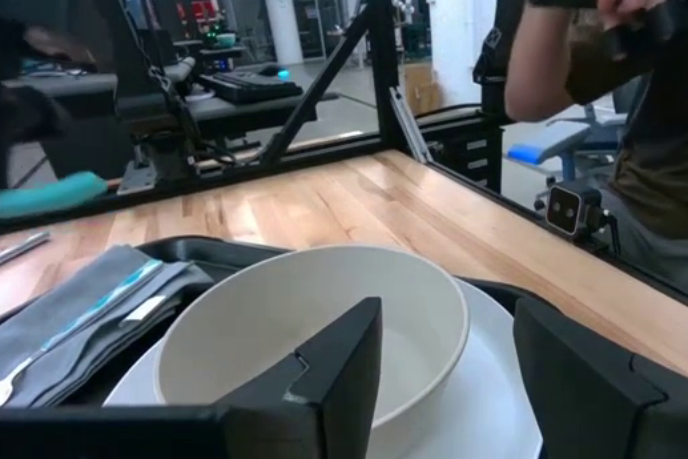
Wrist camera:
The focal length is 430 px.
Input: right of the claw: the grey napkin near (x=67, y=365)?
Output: no
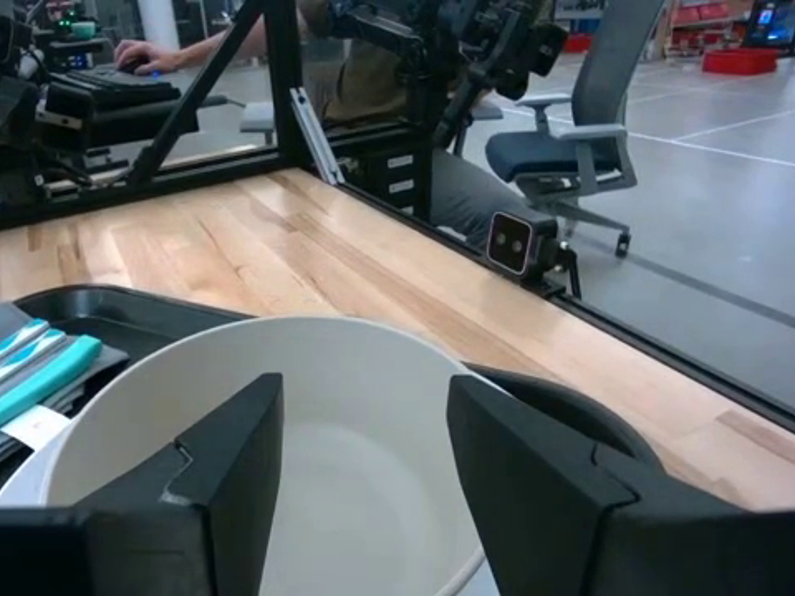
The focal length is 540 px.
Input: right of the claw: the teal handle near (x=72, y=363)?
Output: no
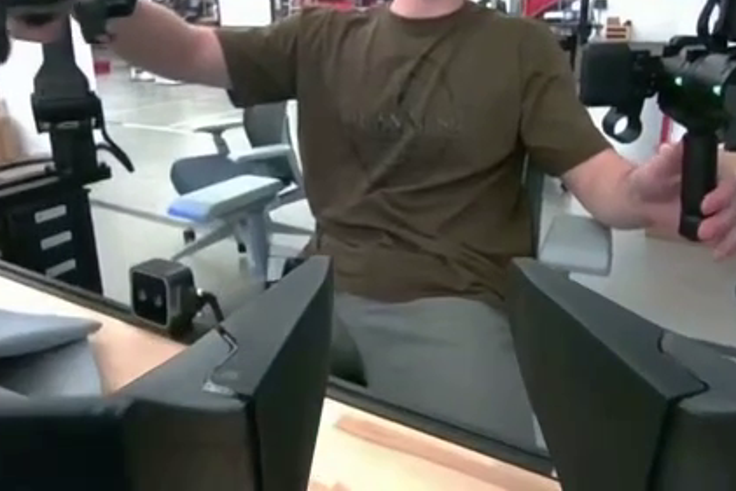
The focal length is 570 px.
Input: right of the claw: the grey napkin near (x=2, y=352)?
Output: no
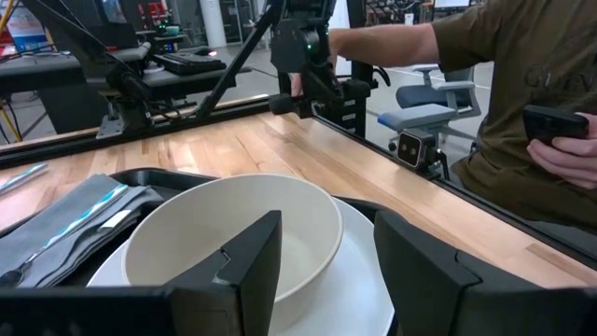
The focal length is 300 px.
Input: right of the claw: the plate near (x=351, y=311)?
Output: yes
